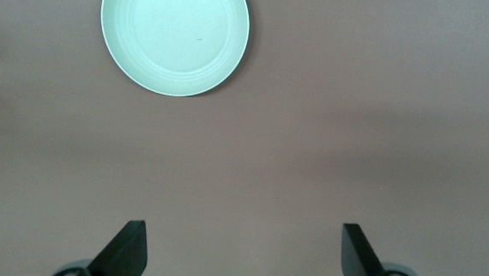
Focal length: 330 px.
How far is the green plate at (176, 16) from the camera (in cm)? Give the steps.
Real size ≈ 22.6 cm
Opposite edges: (101, 20), (248, 20)
Size in pixels = 248 − 101 = 147 px
Depth = focal length × real size / size in pixels = 330 × 22.6 / 147 = 50.7 cm
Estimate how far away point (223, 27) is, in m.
0.53
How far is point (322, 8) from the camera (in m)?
0.53
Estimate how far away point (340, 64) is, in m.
0.55
